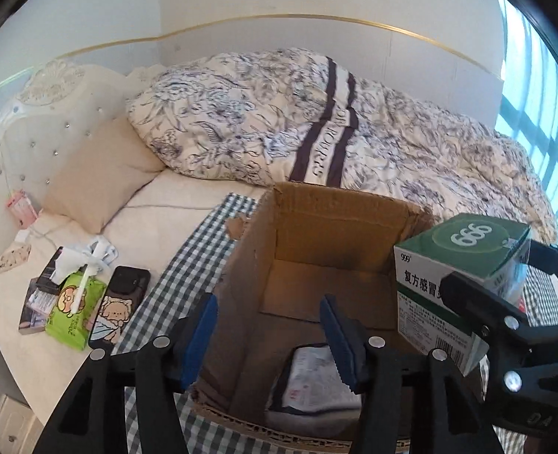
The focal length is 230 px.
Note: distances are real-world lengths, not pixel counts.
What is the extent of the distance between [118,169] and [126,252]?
0.295m

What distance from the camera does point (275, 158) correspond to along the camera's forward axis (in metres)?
0.500

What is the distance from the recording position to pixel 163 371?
5.9 cm

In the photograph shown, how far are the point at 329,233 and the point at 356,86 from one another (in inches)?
26.93

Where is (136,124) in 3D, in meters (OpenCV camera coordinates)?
(-0.426, -0.322, 0.549)

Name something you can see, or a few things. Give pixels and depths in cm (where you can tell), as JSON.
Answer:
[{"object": "cardboard box", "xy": [332, 245], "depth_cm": 33.1}, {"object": "packet", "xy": [314, 379]}]

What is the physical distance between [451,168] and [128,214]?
93.2cm

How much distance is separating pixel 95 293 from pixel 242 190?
398 mm

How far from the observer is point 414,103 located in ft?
2.166

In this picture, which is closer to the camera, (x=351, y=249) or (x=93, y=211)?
(x=351, y=249)

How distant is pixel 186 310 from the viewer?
0.294m

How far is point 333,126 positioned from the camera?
623mm

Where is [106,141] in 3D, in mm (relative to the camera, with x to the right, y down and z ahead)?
(-539, -284, 535)

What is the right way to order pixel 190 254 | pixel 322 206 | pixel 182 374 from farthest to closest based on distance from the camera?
1. pixel 190 254
2. pixel 322 206
3. pixel 182 374

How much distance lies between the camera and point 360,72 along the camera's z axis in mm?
891

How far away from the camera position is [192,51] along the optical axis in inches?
38.78

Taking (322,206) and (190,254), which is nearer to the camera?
(322,206)

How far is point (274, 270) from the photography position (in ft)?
1.178
